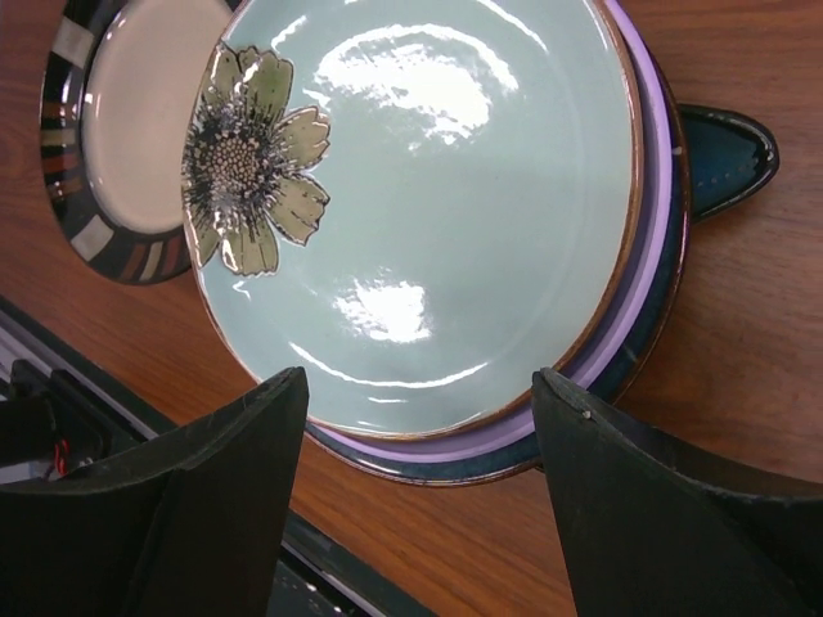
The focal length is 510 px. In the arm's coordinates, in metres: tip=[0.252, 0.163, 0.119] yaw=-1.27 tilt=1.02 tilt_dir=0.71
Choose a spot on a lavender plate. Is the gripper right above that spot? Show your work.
Lavender plate: at (425, 453)
Spot straight below the gripper: (481, 367)
Gap right in the picture ≈ -0.022 m
Gap up in the picture ≈ -0.033 m
Picture right, in the arm's axes = (cos(yaw), sin(yaw)) = (cos(-1.27), sin(-1.27)) = (0.296, -0.955)
Picture up, in the arm's axes = (-sin(yaw), cos(yaw)) = (0.955, 0.296)
Move = gap right * picture right + gap up * picture up = -0.022 * (0.296, -0.955) + (-0.033) * (0.955, 0.296) = (-0.038, 0.011) m
Target = tip + move = (0.252, 0.163) + (-0.038, 0.011) = (0.214, 0.174) m
Length of the move = sqrt((-0.038)^2 + 0.011^2) = 0.040 m
Lined up (within 0.02 m)? 0.040 >= 0.02, so no
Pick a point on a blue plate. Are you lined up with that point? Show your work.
Blue plate: at (727, 142)
Spot straight below the gripper: (481, 367)
Gap right in the picture ≈ 0.078 m
Gap up in the picture ≈ 0.075 m
Picture right, in the arm's axes = (cos(yaw), sin(yaw)) = (cos(-1.27), sin(-1.27)) = (0.296, -0.955)
Picture up, in the arm's axes = (-sin(yaw), cos(yaw)) = (0.955, 0.296)
Move = gap right * picture right + gap up * picture up = 0.078 * (0.296, -0.955) + 0.075 * (0.955, 0.296) = (0.095, -0.052) m
Target = tip + move = (0.252, 0.163) + (0.095, -0.052) = (0.347, 0.111) m
Length of the move = sqrt(0.095^2 + (-0.052)^2) = 0.108 m
Lined up (within 0.02 m)? 0.108 >= 0.02, so no
